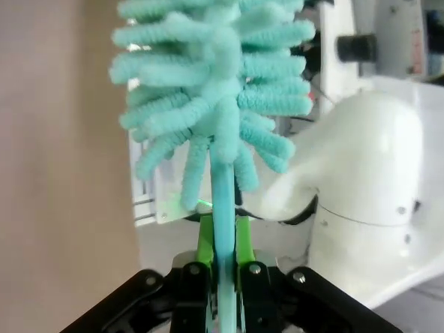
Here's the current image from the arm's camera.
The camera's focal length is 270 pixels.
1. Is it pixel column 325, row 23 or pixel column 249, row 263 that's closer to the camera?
Pixel column 249, row 263
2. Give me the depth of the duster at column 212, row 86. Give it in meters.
Approximately 0.11 meters
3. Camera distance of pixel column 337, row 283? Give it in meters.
Approximately 0.26 meters
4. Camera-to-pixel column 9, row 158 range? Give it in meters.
Approximately 0.21 meters
